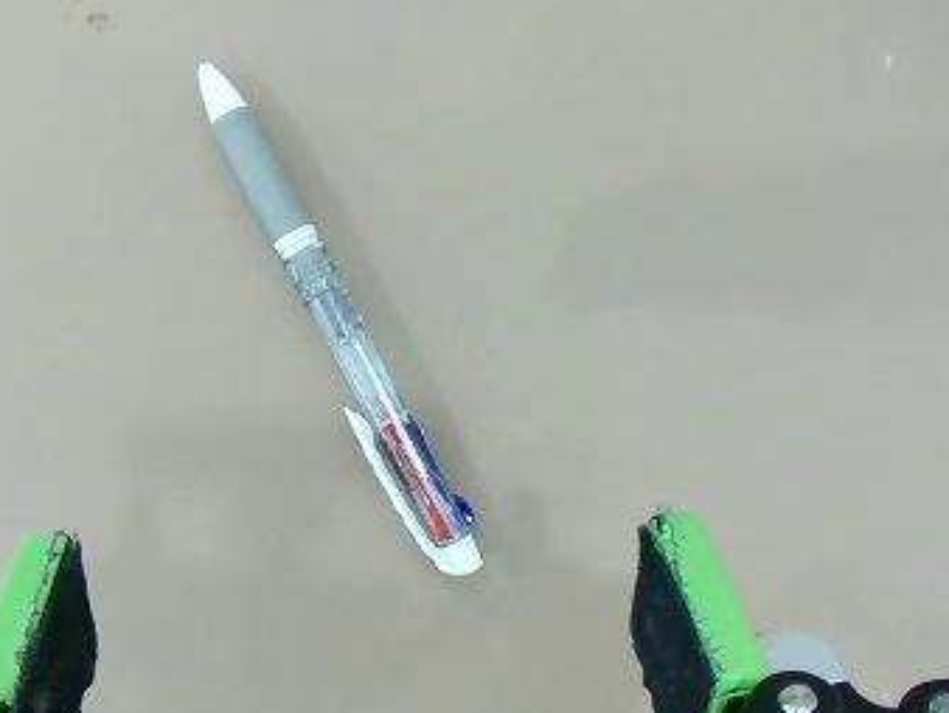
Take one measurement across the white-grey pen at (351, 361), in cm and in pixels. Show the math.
Physical size ≈ 13.9 cm
Edge pixels: (196, 76), (468, 574)
Size in the image = sqrt((468 - 196)^2 + (574 - 76)^2) = 567 px
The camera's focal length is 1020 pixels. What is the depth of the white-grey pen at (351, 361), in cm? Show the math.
Distance from the camera = focal length * physical size / size in the image = 1020 * 13.9 / 567 = 25.0 cm
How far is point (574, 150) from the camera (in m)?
0.246
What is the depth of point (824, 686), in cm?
9.5
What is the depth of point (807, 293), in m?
0.234
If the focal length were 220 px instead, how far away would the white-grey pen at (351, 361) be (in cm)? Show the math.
Distance from the camera = focal length * physical size / size in the image = 220 * 13.9 / 567 = 5.4 cm
